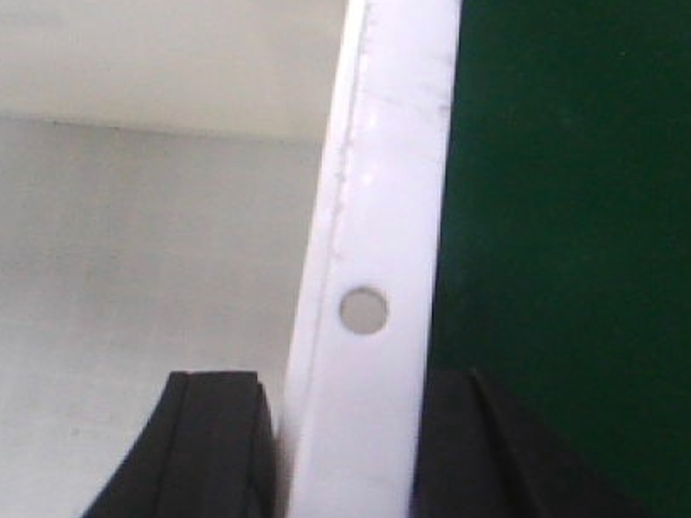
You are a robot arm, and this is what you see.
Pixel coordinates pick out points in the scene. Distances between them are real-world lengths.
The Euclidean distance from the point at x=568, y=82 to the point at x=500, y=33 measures 1.7 in.
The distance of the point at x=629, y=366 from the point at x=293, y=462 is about 11.7 in.
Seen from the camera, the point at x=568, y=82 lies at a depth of 16.6 in.
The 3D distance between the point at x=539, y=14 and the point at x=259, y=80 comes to 7.7 in.
